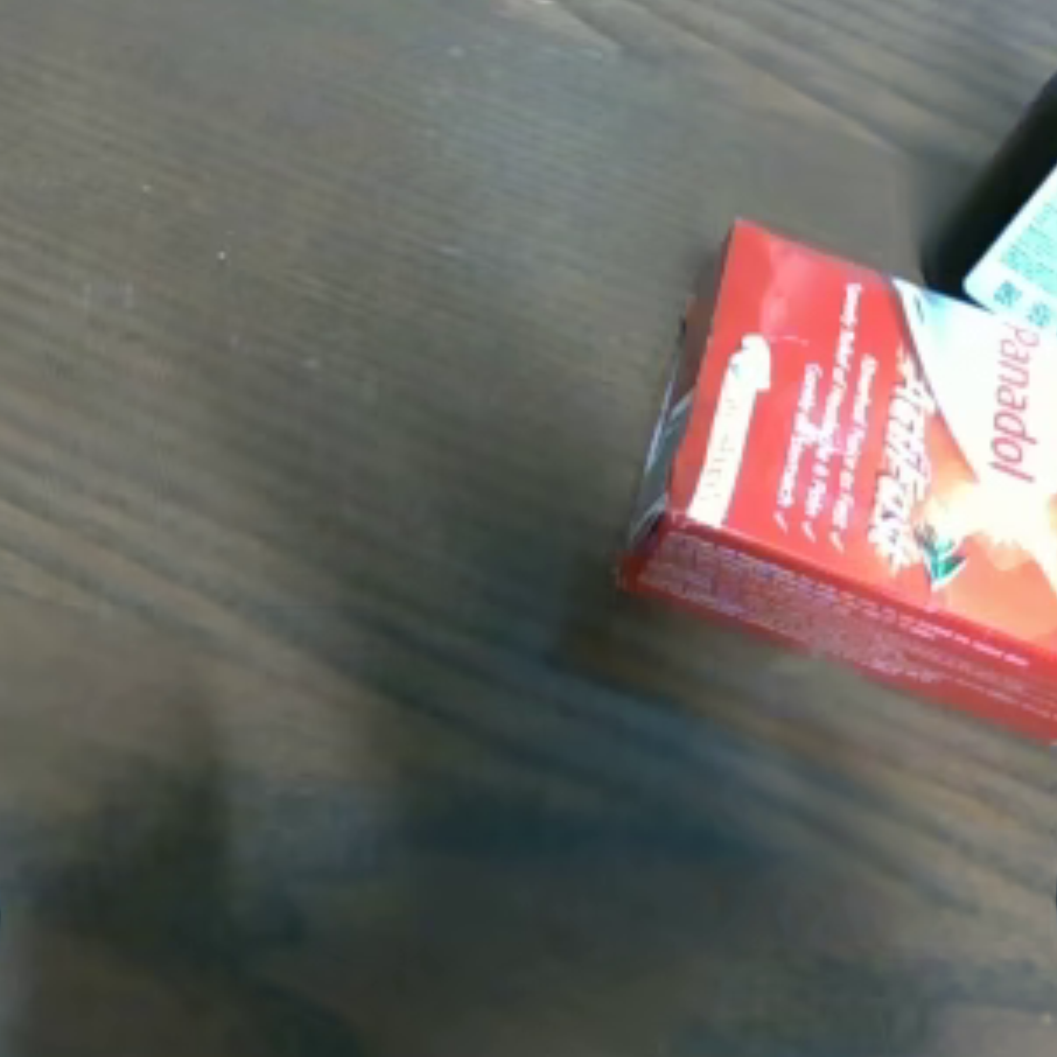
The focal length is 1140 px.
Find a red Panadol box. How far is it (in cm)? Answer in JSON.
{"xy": [883, 502], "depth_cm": 19.5}
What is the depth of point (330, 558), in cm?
20.6
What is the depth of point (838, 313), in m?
0.21
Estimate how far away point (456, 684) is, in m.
0.20
